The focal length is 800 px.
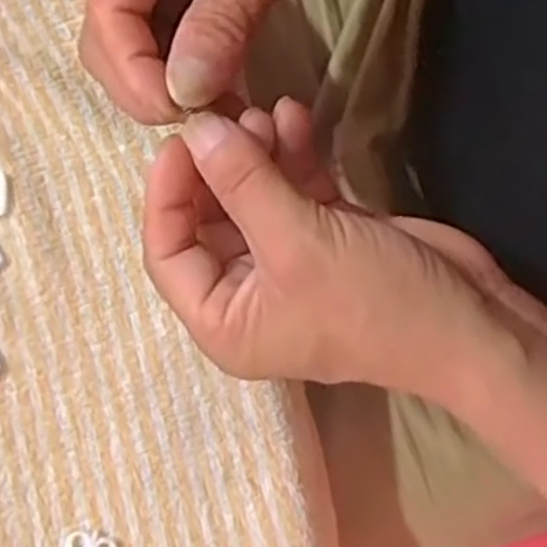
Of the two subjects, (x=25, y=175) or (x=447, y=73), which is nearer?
(x=25, y=175)

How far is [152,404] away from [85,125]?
11.8 centimetres

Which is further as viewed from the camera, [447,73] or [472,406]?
[447,73]

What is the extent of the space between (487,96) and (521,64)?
0.069ft

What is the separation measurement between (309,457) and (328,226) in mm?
115

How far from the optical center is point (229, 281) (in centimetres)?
27.8

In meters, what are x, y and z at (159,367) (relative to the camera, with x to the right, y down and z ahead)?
(-0.045, 0.037, 0.323)

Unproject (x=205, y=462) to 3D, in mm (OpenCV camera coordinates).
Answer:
(-26, 73, 317)

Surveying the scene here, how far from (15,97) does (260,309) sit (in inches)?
6.10

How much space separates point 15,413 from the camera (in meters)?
0.32

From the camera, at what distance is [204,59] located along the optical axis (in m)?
0.27

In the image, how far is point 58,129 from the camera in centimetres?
33.9

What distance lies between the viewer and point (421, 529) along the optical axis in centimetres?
34.8

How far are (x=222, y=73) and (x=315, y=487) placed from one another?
0.16m

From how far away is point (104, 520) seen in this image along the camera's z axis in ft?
1.03

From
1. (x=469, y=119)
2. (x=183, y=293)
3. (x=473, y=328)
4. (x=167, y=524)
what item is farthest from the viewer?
(x=469, y=119)

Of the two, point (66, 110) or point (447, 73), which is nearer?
point (66, 110)

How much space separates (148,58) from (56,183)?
8.9 centimetres

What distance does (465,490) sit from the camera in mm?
357

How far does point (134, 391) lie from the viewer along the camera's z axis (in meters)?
0.32

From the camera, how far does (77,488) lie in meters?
0.32

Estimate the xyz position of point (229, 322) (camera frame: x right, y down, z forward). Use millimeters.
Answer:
(-15, 16, 268)

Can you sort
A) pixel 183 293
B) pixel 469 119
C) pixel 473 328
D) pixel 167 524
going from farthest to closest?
pixel 469 119
pixel 167 524
pixel 183 293
pixel 473 328
